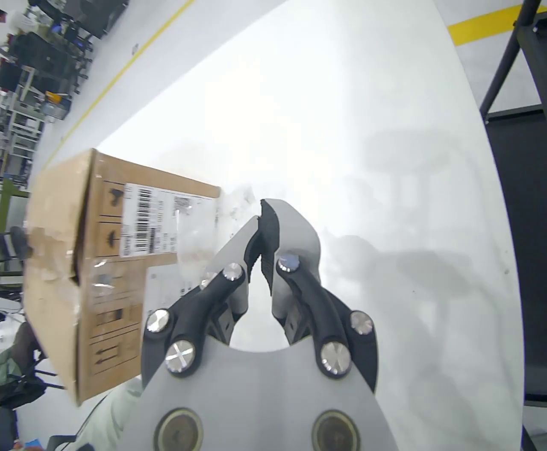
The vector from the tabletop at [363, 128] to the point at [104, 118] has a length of three hundred twelve centimetres.
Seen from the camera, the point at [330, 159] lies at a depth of twenty-three centimetres.
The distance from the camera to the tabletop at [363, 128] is twenty-one centimetres.
